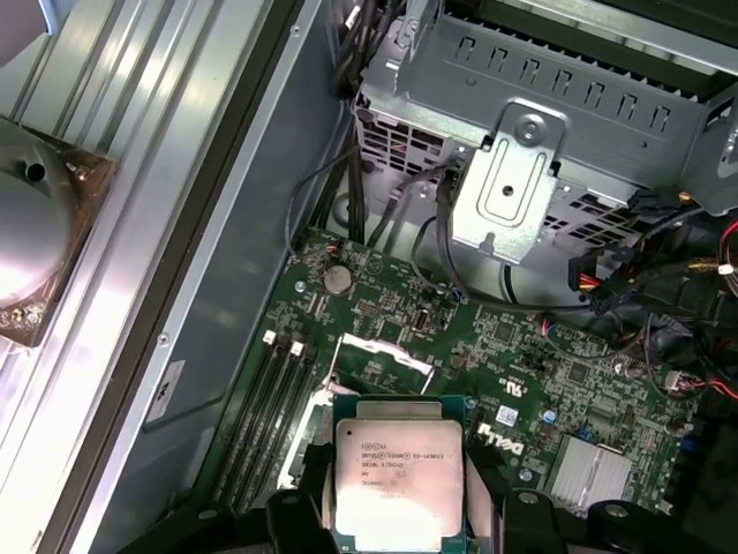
- need distance the silvery-grey flat square cpu located at (x=398, y=478) to pixel (x=307, y=69)
- Around 0.187 meters.
- camera to pixel (x=93, y=83) distance pls
- Looks like 0.375 meters.
- Say the depth of pixel (x=307, y=69).
- Its depth is about 0.221 meters.
